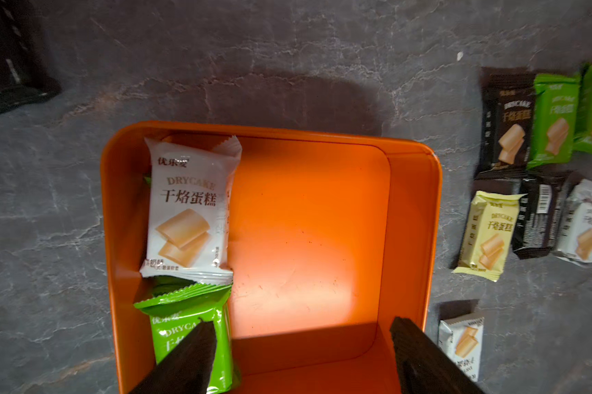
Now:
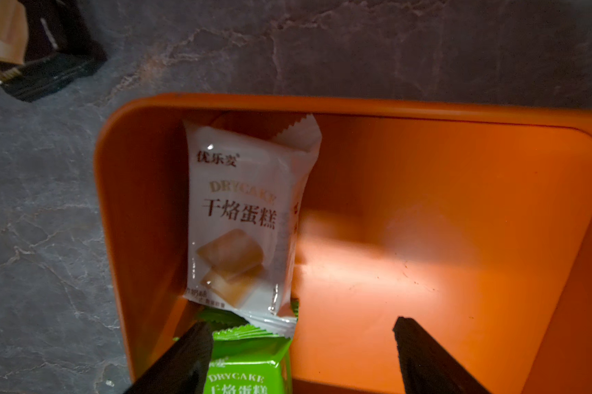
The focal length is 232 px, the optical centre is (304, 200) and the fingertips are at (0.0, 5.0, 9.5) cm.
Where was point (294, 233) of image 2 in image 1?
[228, 209]
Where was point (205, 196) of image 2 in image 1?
[164, 188]
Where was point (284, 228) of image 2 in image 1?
[222, 204]
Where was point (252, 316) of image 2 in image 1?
[200, 273]
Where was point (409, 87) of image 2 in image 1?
[291, 122]
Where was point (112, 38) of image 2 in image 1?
[68, 77]
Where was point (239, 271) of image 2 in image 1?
[190, 239]
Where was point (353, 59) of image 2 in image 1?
[257, 105]
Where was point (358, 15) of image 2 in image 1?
[258, 81]
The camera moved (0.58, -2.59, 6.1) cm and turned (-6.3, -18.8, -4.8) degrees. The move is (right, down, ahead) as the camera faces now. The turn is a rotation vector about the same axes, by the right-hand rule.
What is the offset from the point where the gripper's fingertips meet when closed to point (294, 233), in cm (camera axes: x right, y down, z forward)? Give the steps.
Match in image 1: (228, 209)
Lens distortion: small
With the camera's turn undone = (228, 209) rotated by (6.3, 18.8, 4.8) degrees = (307, 180)
Disparity in y = 180 - 233 = -53 px
Pixels from centre = 180 - 200 = -20 px
Depth = (focal length * move down - pixels from centre * move ahead) / disparity = (232 * (-2.59) - (-20) * 6.1) / (-53) = (-600.88 - (-122)) / (-53) = -478.88 / (-53) = 9.0 cm
Right of the camera = (x - centre x) * depth / focal length = (294 - 304) * 9.0 / 232 = -0.4 cm
Down from the camera = (y - centre y) * depth / focal length = (233 - 200) * 9.0 / 232 = 1.3 cm
Offset = (right, down, depth) - fingertips = (-0.4, 1.3, 9.0) - (0.0, 5.0, 9.5) = (-0.4, -3.7, -0.5) cm
Would the fingertips close on that exact spot? no
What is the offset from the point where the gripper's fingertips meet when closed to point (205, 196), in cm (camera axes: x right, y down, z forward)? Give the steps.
Match in image 1: (164, 188)
Lens distortion: small
With the camera's turn undone = (164, 188) rotated by (6.3, 18.8, 4.8) degrees = (255, 158)
Disparity in x = 255 - 205 = 50 px
Pixels from centre = 255 - 304 = -49 px
Depth = (focal length * move right - pixels from centre * move ahead) / disparity = (232 * 0.58 - (-49) * 6.1) / 50 = (134.56 - (-298.9)) / 50 = 433.46 / 50 = 8.7 cm
Right of the camera = (x - centre x) * depth / focal length = (205 - 304) * 8.7 / 232 = -3.7 cm
Down from the camera = (y - centre y) * depth / focal length = (196 - 200) * 8.7 / 232 = -0.1 cm
Offset = (right, down, depth) - fingertips = (-3.7, -0.1, 8.7) - (0.0, 5.0, 9.5) = (-3.7, -5.1, -0.8) cm
Would the fingertips close on that exact spot? no
